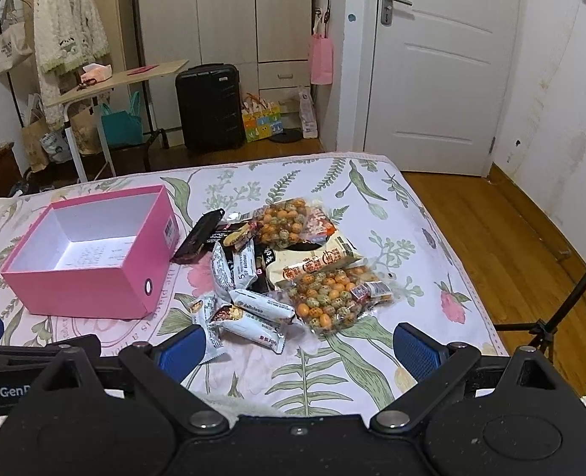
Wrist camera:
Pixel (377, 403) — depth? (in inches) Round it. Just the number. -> 13
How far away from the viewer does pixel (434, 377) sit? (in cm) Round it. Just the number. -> 7
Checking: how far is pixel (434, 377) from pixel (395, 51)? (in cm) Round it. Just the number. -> 171
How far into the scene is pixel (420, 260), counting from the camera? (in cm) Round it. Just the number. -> 51
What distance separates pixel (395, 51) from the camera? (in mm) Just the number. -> 1369
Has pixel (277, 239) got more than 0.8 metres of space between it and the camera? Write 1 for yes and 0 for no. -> 0
